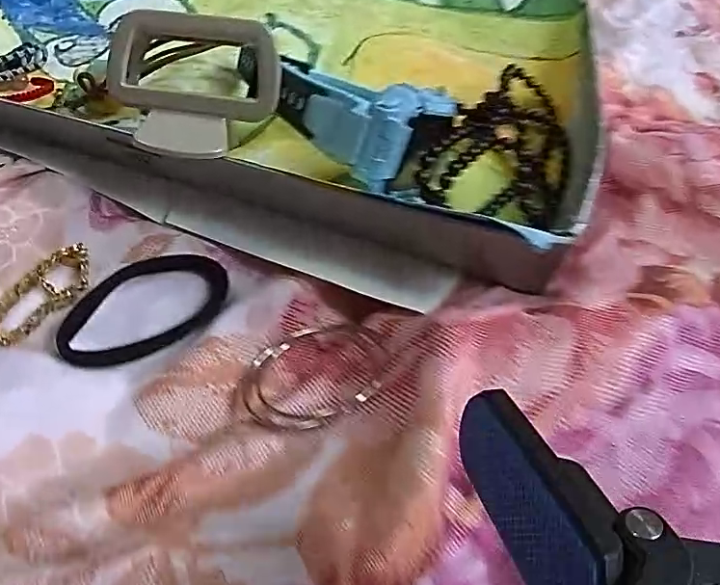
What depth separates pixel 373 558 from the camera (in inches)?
4.98

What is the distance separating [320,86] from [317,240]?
0.181 ft

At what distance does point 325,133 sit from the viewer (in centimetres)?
19.6

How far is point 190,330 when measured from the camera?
0.649 ft

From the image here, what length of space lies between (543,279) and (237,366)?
0.359 feet

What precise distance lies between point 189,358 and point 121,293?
0.035 meters

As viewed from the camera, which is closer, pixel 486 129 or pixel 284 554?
pixel 284 554

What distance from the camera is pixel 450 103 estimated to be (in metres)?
0.207

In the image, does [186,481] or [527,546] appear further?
[186,481]

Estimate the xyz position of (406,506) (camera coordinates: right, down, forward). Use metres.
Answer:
(0.013, 0.051, 0.136)

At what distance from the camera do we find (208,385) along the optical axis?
0.621ft

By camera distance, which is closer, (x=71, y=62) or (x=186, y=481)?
(x=186, y=481)

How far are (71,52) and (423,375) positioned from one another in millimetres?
234

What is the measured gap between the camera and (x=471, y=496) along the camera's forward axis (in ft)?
0.457

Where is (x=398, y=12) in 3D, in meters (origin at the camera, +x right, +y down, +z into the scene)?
(0.027, -0.148, 0.295)

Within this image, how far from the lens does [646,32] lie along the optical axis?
0.364m

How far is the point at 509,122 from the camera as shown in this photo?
22.5 centimetres
